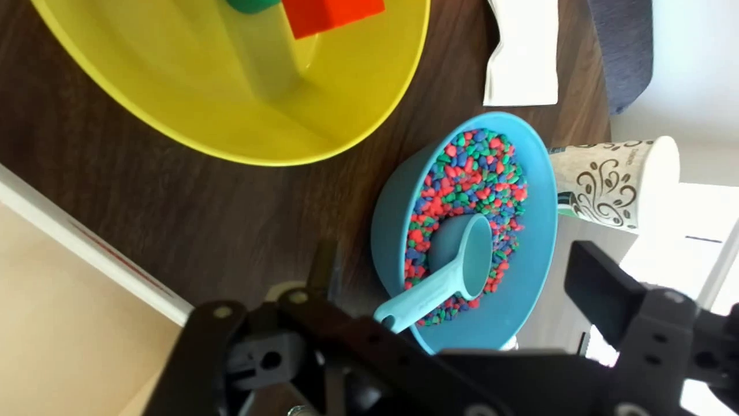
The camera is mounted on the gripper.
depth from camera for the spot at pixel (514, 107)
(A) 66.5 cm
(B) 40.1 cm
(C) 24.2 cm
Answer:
(B)
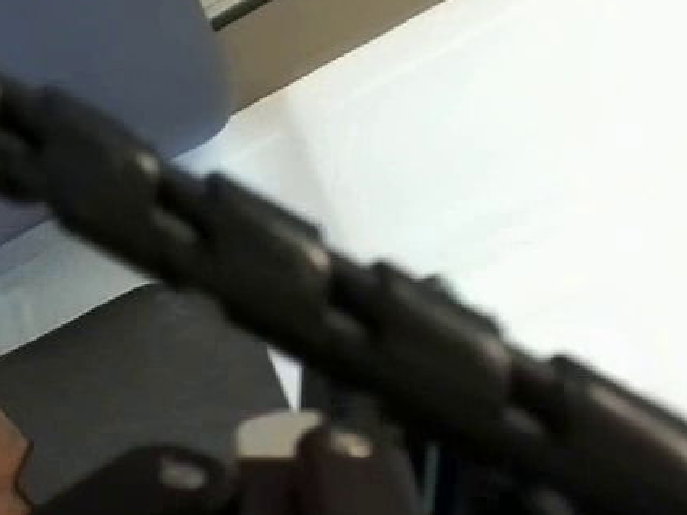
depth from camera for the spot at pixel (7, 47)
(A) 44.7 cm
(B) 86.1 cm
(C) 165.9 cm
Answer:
(C)
